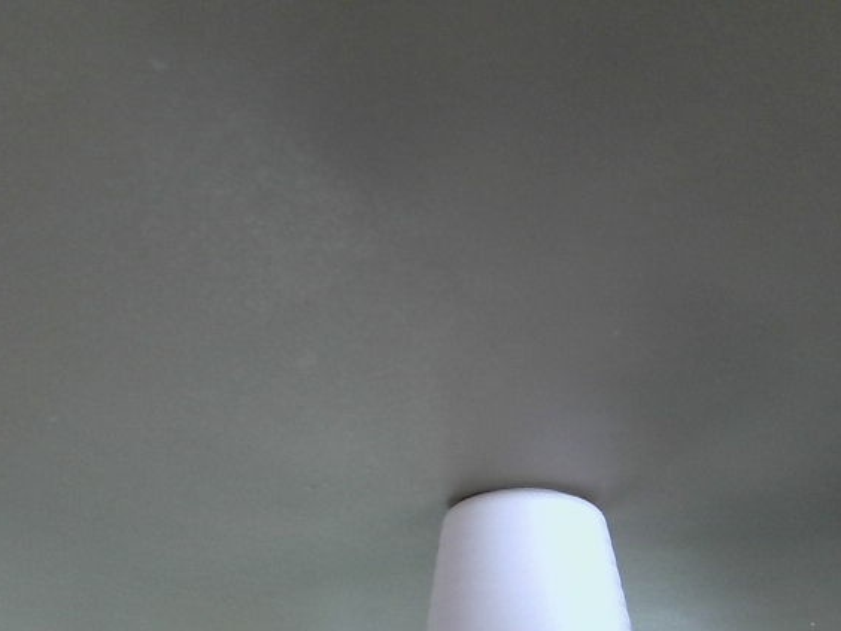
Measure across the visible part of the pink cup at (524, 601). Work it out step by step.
Real size ≈ 6.0 cm
Edges: (431, 601), (625, 601)
Apparent size = 625 − 431 = 194 px
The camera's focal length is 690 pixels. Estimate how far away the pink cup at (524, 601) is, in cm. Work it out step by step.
Distance = focal length × real size / apparent size = 690 × 6.0 / 194 = 21.3 cm
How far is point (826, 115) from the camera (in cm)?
9.4
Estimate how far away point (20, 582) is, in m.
0.38
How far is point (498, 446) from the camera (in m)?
0.20
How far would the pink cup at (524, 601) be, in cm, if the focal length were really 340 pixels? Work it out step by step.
Distance = focal length × real size / apparent size = 340 × 6.0 / 194 = 10.5 cm
